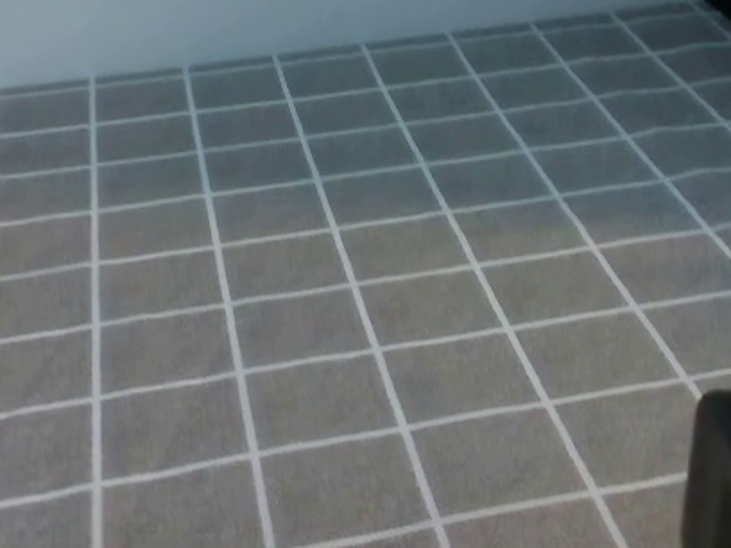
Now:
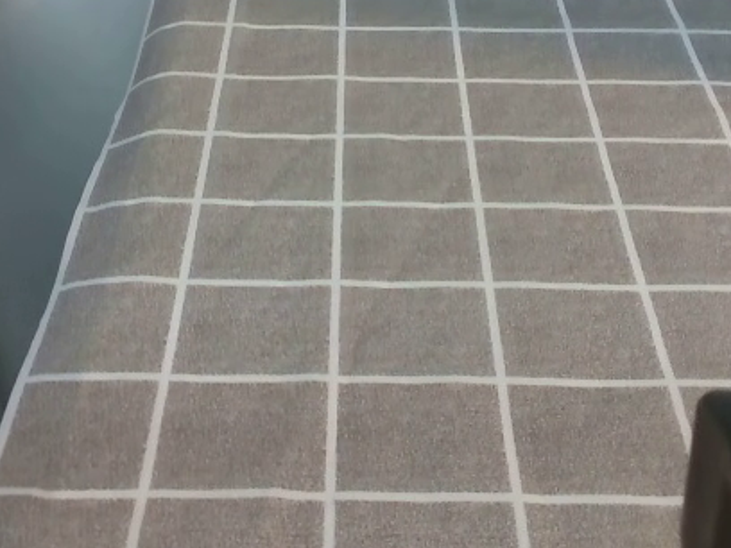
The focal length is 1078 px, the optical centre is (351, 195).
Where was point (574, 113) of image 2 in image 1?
[328, 262]
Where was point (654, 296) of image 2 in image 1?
[415, 435]
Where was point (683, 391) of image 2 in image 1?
[448, 529]
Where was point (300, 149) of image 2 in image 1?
[54, 347]
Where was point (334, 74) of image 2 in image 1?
[87, 261]
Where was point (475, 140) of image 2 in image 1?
[234, 306]
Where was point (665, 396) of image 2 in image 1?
[432, 538]
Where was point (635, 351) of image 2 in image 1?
[400, 497]
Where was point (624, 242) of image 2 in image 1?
[383, 385]
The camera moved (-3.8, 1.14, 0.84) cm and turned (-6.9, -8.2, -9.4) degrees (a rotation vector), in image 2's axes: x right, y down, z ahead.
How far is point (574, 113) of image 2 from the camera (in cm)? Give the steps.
In image 1: (328, 262)
Lens distortion: small
Without the rotation = (328, 262) rotated by (6.9, 8.2, 9.4) degrees = (482, 140)
Shift in x = 482 - 574 = -92 px
Pixels from centre = 482 - 351 = 131 px
Depth = (focal length * move right - pixels from centre * move ahead) / shift = (1078 * (-3.8) - 131 * 0.84) / (-92) = (-4096.4 - 110.04) / (-92) = -4206.44 / (-92) = 45.7 cm
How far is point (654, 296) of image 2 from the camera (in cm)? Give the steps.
In image 1: (415, 435)
Lens distortion: small
Without the rotation = (415, 435) rotated by (6.9, 8.2, 9.4) degrees = (539, 325)
Shift in x = 539 - 654 = -115 px
Pixels from centre = 539 - 351 = 188 px
Depth = (focal length * move right - pixels from centre * move ahead) / shift = (1078 * (-3.8) - 188 * 0.84) / (-115) = (-4096.4 - 157.92) / (-115) = -4254.32 / (-115) = 37.0 cm
